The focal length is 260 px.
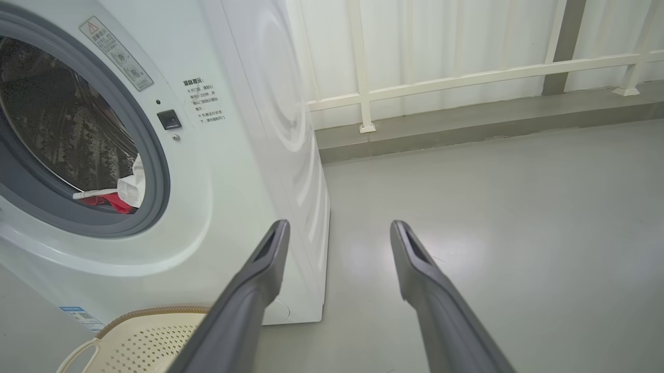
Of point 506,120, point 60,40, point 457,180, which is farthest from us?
point 506,120

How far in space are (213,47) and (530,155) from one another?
0.997 meters

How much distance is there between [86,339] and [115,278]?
0.351 m

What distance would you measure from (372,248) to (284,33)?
53.0cm

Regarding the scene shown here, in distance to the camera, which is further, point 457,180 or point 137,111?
point 457,180

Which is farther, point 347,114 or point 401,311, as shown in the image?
point 347,114

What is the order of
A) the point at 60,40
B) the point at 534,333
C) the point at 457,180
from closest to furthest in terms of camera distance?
1. the point at 60,40
2. the point at 534,333
3. the point at 457,180

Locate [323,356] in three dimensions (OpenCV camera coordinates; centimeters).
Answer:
(-0.9, 32.4, 47.3)

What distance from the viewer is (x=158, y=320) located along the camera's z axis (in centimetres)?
48.3

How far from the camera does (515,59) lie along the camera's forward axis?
1008 millimetres

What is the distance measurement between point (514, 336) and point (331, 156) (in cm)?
79.5

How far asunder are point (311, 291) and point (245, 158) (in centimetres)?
28.3

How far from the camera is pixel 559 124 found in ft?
3.063

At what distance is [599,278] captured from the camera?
1.550ft

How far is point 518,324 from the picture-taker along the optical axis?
0.447 metres

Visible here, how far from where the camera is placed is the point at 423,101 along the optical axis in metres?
1.141

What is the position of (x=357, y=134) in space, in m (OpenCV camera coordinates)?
(0.123, -0.208, 1.069)

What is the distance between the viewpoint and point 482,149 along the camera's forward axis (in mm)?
934

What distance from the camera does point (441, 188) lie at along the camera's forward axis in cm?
80.0

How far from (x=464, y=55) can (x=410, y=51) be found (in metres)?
0.237

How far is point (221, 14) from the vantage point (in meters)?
0.255

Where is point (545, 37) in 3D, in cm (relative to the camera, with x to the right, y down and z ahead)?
(85.0, -57.5, 95.6)

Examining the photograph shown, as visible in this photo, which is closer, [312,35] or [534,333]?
[534,333]
